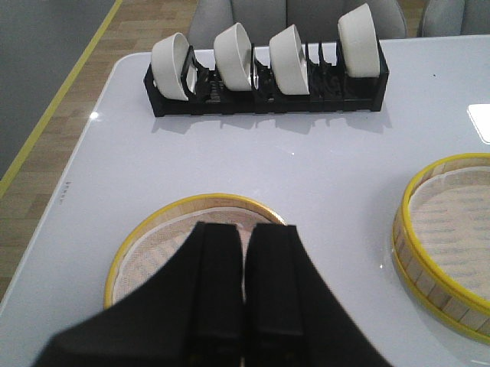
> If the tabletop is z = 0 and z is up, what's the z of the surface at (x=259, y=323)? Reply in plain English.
Relative to the tabletop, the height of the surface at (x=259, y=323) is 14.2 in.
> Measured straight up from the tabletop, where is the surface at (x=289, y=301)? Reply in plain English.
Measured up from the tabletop, the surface at (x=289, y=301) is at 14.0 in.
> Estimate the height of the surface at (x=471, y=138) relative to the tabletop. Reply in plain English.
Relative to the tabletop, the height of the surface at (x=471, y=138) is 0.0 in.
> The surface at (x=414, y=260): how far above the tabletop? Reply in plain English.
Measured up from the tabletop, the surface at (x=414, y=260) is at 2.0 in.
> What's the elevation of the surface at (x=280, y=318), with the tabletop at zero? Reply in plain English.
Measured up from the tabletop, the surface at (x=280, y=318) is at 14.1 in.
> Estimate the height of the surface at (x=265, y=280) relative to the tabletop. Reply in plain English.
Measured up from the tabletop, the surface at (x=265, y=280) is at 13.9 in.
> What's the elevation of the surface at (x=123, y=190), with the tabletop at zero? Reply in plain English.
Measured up from the tabletop, the surface at (x=123, y=190) is at 0.0 in.
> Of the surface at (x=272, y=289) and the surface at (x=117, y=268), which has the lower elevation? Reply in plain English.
Of the surface at (x=272, y=289) and the surface at (x=117, y=268), the surface at (x=117, y=268) is lower.
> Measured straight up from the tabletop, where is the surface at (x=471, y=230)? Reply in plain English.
Measured up from the tabletop, the surface at (x=471, y=230) is at 1.2 in.
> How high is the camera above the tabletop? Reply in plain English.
The camera is 17.1 in above the tabletop.
